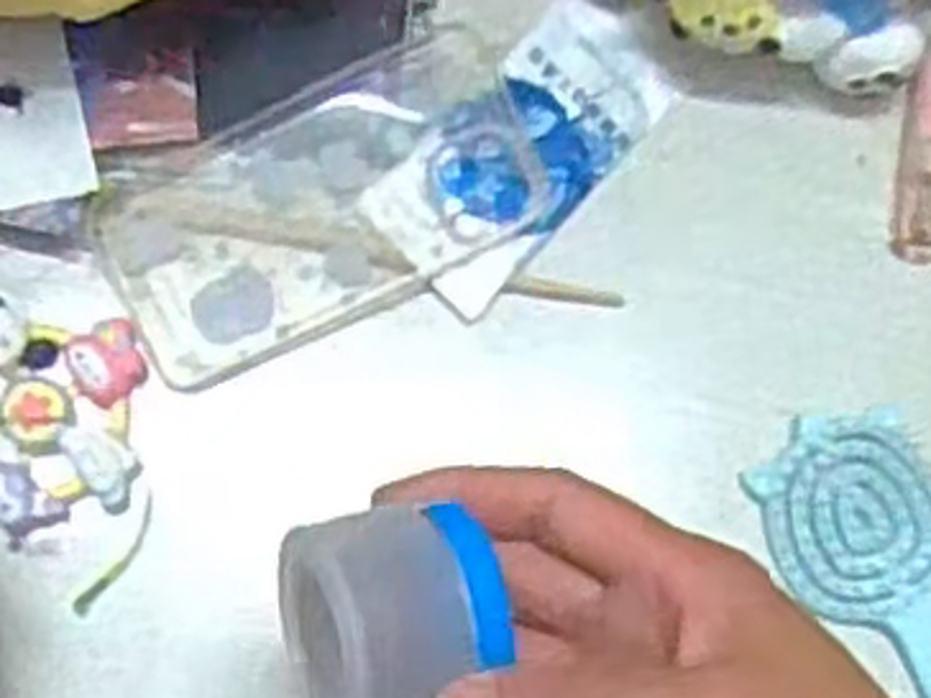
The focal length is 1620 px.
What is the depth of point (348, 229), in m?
0.559
